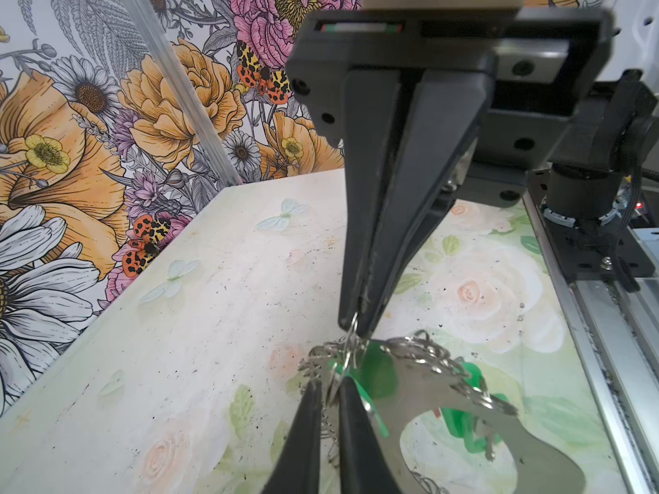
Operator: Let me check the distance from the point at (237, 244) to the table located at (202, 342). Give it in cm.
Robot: 20.9 centimeters
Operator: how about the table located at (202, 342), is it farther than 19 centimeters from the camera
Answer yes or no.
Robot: yes
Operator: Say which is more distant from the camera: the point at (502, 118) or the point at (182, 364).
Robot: the point at (182, 364)
